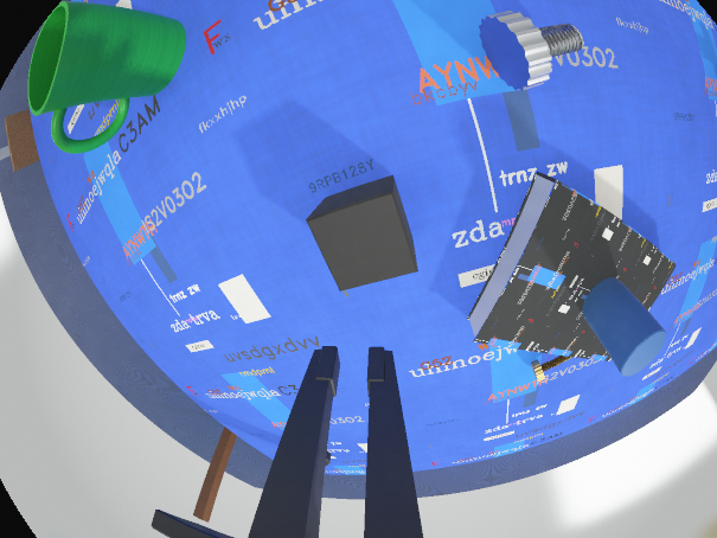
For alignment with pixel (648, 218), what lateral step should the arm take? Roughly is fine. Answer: Right 10in.
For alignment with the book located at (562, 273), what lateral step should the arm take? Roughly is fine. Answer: Right 6in.
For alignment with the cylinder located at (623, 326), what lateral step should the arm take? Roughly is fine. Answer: Right 7in.
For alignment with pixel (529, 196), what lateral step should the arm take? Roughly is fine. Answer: Right 5in.
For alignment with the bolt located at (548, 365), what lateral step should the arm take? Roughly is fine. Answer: Right 8in.
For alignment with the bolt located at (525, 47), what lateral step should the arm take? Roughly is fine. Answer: Right 3in.
